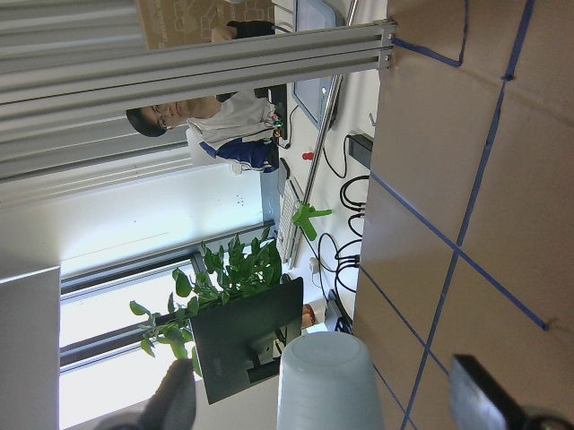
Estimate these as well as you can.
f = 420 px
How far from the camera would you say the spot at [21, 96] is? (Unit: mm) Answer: 465
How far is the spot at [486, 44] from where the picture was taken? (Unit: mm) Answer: 473
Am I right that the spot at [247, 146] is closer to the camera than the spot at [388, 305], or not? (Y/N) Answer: N
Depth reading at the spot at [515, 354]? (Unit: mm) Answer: 554
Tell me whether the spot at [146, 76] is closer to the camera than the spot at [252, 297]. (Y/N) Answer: Y
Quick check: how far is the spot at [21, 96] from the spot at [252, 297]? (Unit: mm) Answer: 731
